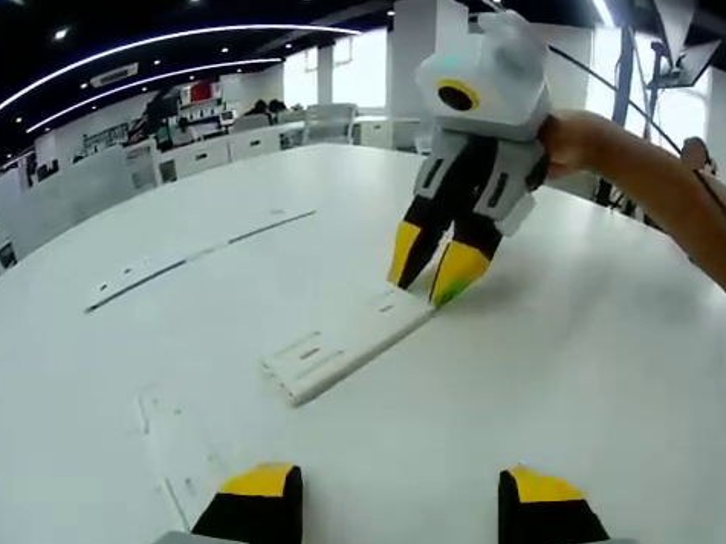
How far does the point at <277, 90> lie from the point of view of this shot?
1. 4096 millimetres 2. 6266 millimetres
2.
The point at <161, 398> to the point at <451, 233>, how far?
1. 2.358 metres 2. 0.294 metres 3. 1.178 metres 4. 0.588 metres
2.
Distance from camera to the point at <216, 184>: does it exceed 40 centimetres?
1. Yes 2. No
1.
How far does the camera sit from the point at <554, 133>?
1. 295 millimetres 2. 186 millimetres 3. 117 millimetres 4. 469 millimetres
2.
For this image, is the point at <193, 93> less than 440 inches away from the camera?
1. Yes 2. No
1.
